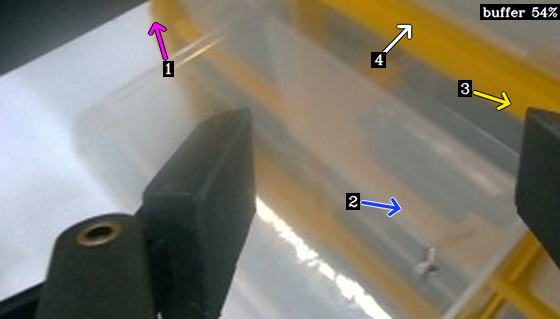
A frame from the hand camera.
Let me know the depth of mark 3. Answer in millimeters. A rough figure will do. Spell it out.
one hundred twenty-one millimetres

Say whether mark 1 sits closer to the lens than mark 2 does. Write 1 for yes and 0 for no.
0

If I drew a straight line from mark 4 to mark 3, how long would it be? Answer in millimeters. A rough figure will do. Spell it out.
thirty-seven millimetres

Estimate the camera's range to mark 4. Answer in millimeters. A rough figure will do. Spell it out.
one hundred thirty-five millimetres

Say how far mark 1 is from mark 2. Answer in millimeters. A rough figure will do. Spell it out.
two hundred one millimetres

